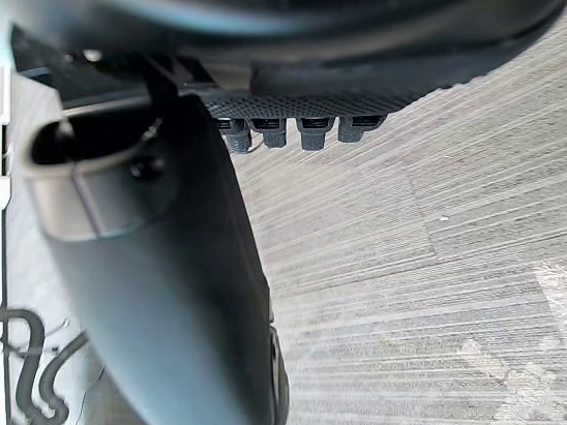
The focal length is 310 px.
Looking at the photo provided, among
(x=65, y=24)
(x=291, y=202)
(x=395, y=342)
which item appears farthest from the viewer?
(x=291, y=202)

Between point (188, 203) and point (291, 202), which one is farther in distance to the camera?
point (291, 202)

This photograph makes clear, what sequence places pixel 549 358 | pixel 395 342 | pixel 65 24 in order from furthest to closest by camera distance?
1. pixel 395 342
2. pixel 549 358
3. pixel 65 24

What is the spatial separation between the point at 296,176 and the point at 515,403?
2.066 feet

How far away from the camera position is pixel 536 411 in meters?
0.497

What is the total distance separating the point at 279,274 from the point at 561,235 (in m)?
0.601

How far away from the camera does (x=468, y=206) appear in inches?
22.41

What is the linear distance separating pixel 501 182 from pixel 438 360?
1.157 feet

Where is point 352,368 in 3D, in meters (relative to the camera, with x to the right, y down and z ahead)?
(0.155, 0.355, 0.714)

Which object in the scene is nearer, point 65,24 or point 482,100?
point 65,24

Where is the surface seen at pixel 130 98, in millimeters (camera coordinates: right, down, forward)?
(-24, -18, 49)

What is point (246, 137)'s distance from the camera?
12.1 centimetres

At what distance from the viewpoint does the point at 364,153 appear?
70.3 cm

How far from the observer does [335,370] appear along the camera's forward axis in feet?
2.435

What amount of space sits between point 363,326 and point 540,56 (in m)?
0.609

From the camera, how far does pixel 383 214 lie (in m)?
0.674

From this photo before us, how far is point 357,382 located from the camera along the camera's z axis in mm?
705

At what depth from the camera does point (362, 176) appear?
70.6 cm

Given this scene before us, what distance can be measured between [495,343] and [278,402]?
0.620 m

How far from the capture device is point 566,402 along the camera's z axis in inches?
18.54

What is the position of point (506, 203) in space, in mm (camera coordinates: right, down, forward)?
(386, -16, 531)

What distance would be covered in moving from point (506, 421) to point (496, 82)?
0.590 metres

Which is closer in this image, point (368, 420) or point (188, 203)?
point (188, 203)
